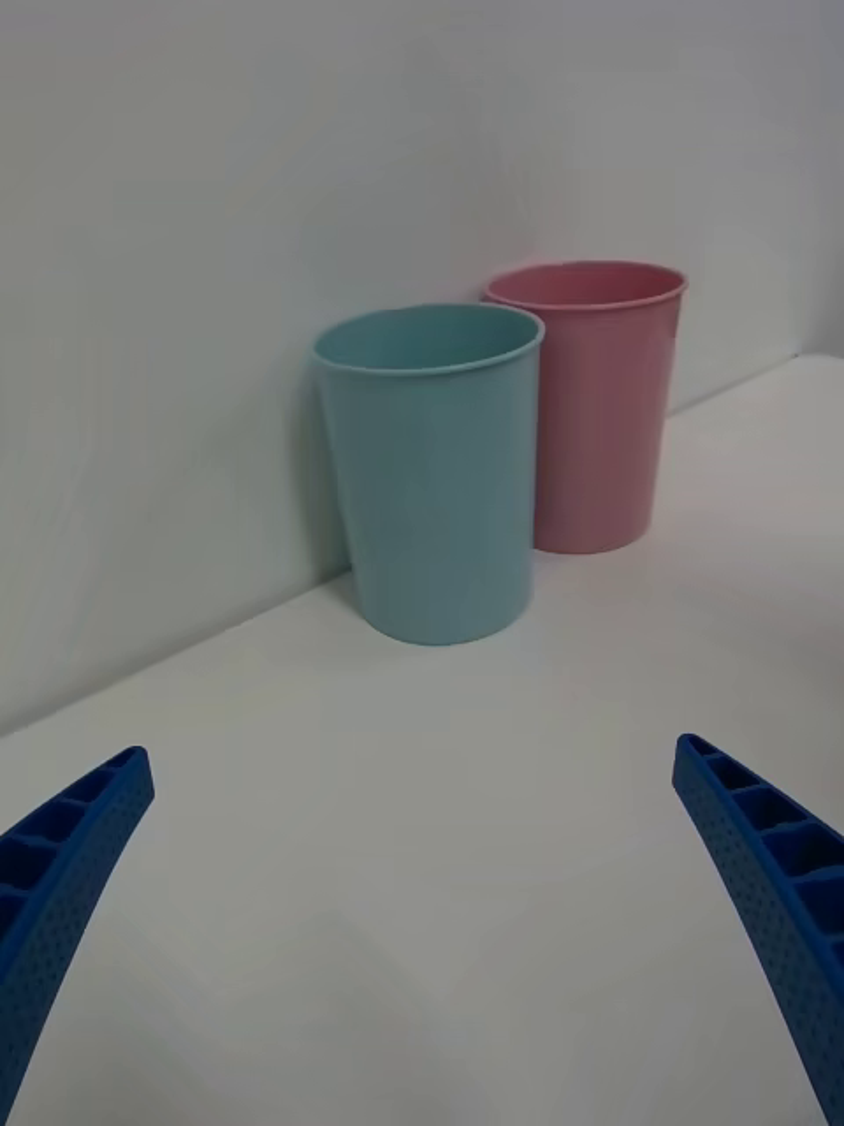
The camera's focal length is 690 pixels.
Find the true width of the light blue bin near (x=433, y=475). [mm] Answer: Roughly 145 mm
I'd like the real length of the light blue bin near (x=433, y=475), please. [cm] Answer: Roughly 26.6 cm
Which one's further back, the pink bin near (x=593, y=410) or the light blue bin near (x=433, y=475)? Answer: The pink bin
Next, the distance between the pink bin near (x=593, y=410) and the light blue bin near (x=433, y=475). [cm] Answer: Roughly 17.0 cm
